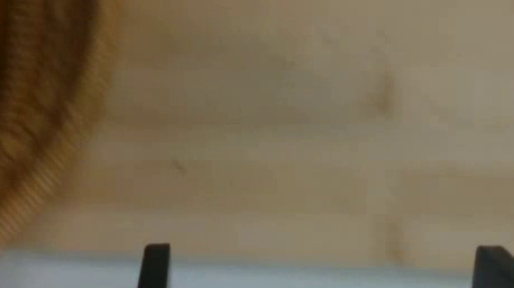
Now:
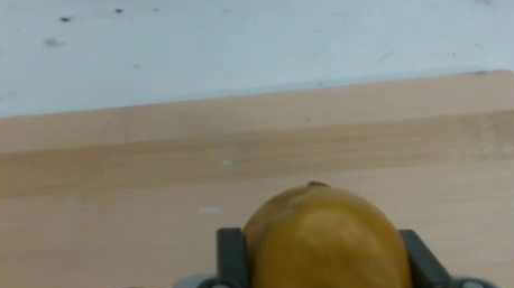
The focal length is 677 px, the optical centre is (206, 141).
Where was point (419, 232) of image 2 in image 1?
out of view
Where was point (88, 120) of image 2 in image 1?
out of view
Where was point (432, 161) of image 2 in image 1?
out of view
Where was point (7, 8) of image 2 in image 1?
out of view
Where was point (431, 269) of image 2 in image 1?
on the gripper
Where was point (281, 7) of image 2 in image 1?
out of view
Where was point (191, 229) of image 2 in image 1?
out of view
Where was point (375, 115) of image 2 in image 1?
out of view
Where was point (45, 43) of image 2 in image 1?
out of view
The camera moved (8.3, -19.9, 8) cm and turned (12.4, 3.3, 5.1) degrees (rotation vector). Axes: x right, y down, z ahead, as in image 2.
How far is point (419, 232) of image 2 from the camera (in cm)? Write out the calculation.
In image 1: out of view, so can't triangulate
Depth ≈ 30.7 cm
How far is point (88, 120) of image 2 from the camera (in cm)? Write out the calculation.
In image 1: out of view, so can't triangulate
Depth ≈ 34.1 cm
